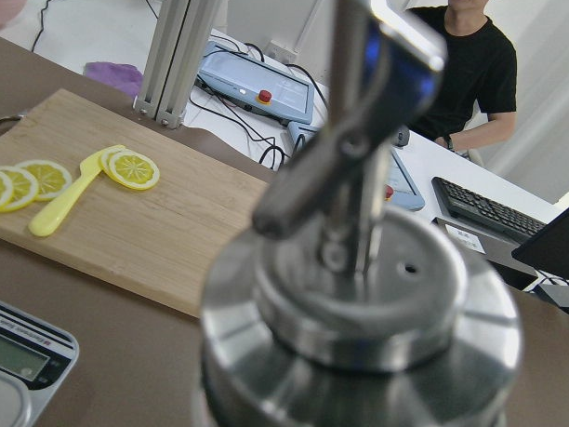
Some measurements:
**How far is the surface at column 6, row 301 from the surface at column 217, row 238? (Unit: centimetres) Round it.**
Roughly 21 centimetres in a straight line.

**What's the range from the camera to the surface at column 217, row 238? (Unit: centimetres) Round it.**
Around 49 centimetres.

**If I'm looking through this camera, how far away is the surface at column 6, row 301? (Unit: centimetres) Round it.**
Depth: 36 centimetres.

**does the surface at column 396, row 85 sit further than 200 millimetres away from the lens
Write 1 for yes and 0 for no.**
0

